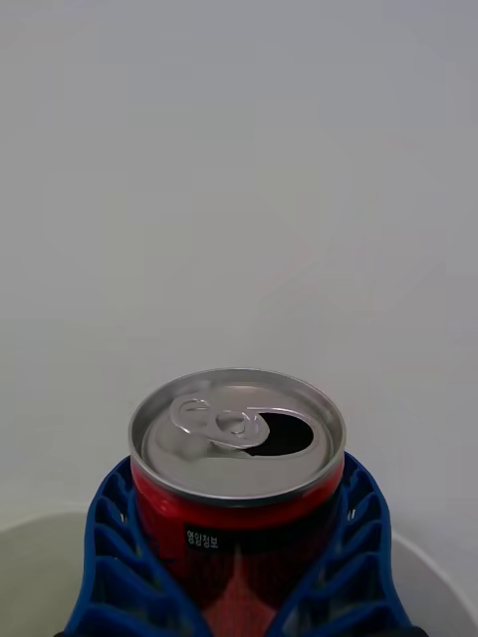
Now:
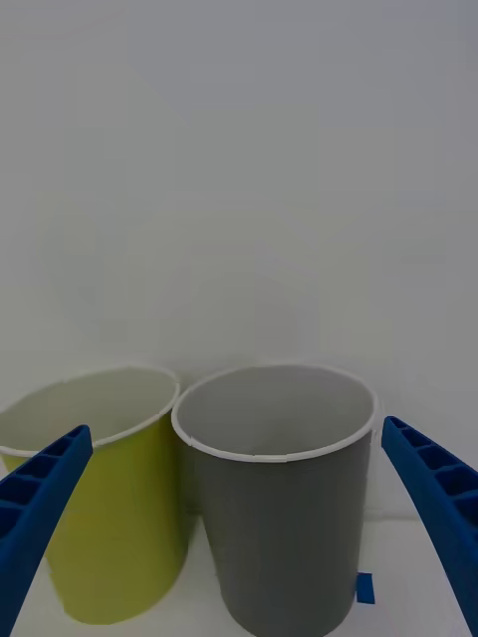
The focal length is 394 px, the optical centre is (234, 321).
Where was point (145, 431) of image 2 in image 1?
out of view
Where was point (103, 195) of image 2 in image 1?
[18, 270]
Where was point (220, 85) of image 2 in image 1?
[210, 83]
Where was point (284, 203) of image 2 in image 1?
[321, 287]
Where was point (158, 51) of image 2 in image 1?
[92, 16]
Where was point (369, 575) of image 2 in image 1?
out of view
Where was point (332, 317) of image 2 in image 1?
[390, 451]
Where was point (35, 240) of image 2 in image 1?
out of view
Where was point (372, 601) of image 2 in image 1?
out of view
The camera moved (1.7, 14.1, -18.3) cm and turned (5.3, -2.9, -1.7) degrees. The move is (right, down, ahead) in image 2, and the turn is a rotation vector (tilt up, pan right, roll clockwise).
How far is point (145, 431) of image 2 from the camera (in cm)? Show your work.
In image 1: out of view, so can't triangulate
Depth ~ 37.7 cm
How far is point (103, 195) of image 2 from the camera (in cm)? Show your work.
In image 1: (18, 270)
Lens distortion: small
Corrected for the turn = (18, 270) rotated by (-5.3, 2.9, 1.7) degrees = (46, 302)
Disparity in y = 302 - 195 = 107 px
Pixels from centre = 302 - 321 = -19 px
Depth = (focal length * move down - pixels from centre * move ahead) / disparity = (394 * 14.1 - (-19) * (-18.3)) / 107 = (5555.4 - 347.7) / 107 = 5207.7 / 107 = 48.7 cm
